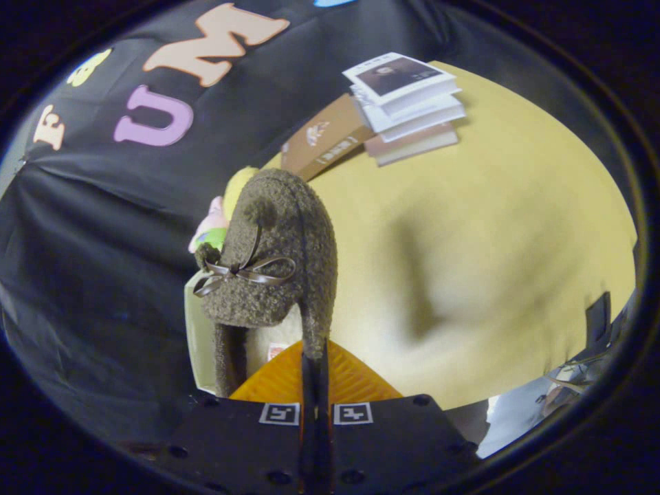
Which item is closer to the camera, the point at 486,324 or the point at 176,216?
the point at 486,324

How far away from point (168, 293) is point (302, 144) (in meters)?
0.811

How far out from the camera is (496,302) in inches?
9.09

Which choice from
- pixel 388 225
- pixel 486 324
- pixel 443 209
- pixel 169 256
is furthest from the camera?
pixel 169 256

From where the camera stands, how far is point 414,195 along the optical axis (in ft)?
1.150

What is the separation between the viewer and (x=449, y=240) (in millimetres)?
297

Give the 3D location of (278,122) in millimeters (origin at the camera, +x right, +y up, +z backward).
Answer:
(-177, 519, -684)

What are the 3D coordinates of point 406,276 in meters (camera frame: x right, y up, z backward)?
(0.115, -0.048, -0.322)

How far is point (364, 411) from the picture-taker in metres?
0.059

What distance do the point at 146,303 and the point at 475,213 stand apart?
40.40 inches

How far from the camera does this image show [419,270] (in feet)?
1.029

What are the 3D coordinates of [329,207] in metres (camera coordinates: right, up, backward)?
(0.000, 0.095, -0.456)

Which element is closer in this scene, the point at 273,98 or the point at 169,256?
the point at 273,98

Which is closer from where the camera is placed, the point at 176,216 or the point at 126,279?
the point at 126,279

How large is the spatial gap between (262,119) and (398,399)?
0.871 metres

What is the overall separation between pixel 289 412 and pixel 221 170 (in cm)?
98.1

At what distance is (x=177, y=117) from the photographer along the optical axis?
1.687 feet

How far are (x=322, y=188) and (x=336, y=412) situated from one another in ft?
1.570

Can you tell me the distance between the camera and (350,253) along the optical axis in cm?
39.3

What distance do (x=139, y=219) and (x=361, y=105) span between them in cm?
100.3

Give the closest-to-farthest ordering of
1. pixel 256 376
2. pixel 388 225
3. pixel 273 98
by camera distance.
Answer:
pixel 256 376
pixel 388 225
pixel 273 98

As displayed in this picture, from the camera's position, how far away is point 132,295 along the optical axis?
0.591 meters

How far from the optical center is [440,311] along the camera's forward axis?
10.87 inches
